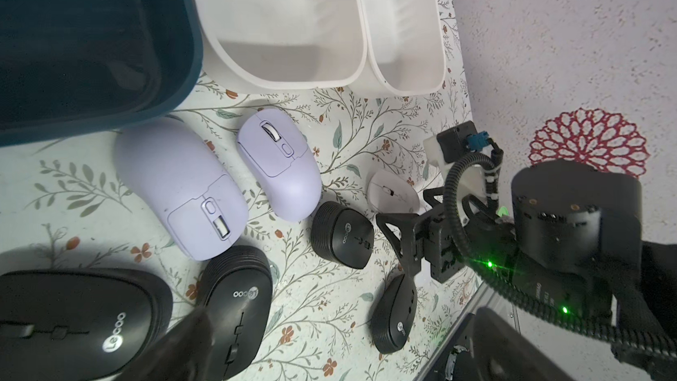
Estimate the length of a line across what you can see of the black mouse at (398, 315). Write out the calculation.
True span: about 5.6 cm
Endpoints: (375, 306), (413, 321)
Span in pixels = sqrt((413 - 375)^2 + (321 - 306)^2) = 41 px
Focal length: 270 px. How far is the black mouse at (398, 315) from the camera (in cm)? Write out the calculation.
Distance from the camera = focal length * true span / span in pixels = 270 * 5.6 / 41 = 36.9 cm
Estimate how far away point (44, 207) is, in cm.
17.3
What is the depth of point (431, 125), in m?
0.48
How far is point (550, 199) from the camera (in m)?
0.19
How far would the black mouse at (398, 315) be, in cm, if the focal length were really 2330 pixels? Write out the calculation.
Distance from the camera = focal length * true span / span in pixels = 2330 * 5.6 / 41 = 318.2 cm
